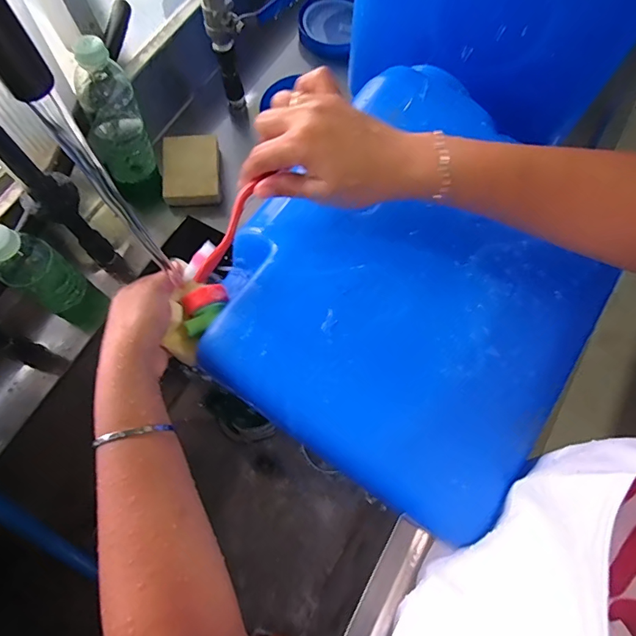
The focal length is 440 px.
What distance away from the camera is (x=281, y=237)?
0.394 m

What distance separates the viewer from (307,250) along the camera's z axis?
14.84 inches

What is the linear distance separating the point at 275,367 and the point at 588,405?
1389 mm

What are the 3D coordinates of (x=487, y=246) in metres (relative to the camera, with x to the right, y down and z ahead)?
(0.148, -0.062, 0.382)

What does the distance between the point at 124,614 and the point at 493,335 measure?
32.2 centimetres

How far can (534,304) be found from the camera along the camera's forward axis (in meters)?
0.368

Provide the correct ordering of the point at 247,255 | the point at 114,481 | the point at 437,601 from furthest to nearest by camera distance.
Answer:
1. the point at 247,255
2. the point at 114,481
3. the point at 437,601

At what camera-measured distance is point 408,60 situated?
1.823 feet

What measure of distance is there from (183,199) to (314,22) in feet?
1.271

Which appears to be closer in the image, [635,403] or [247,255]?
[247,255]

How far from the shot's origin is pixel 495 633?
0.700 feet

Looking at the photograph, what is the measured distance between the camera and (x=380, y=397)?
34.6 cm

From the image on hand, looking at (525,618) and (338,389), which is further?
(338,389)

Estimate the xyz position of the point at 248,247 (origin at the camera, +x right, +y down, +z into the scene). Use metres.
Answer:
(-0.066, -0.067, 0.417)

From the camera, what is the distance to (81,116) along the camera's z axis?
50.6 cm

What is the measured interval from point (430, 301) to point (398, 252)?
5.0 centimetres

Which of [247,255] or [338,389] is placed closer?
[338,389]

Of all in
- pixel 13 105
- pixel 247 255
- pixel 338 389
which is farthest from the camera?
pixel 13 105

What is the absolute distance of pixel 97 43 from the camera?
1.482 feet

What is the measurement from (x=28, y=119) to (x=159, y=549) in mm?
496

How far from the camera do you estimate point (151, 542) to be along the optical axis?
0.906 ft

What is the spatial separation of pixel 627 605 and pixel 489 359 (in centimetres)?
19.0

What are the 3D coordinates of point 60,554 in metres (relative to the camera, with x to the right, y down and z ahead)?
(-0.308, 0.283, 0.523)
